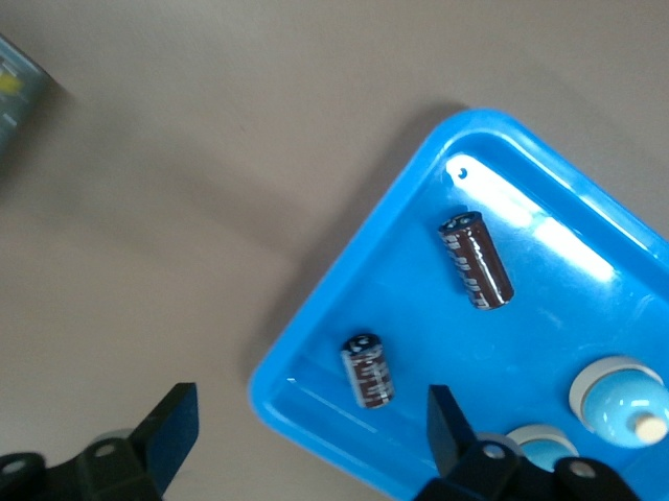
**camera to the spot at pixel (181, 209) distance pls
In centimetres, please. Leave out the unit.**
28.0

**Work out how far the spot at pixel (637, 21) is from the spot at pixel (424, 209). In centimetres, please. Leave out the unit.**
16.6

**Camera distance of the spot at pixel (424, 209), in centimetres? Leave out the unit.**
27.4

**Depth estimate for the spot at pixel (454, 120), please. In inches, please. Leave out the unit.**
9.0

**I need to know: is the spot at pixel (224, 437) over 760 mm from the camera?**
no

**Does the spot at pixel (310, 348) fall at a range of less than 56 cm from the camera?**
yes

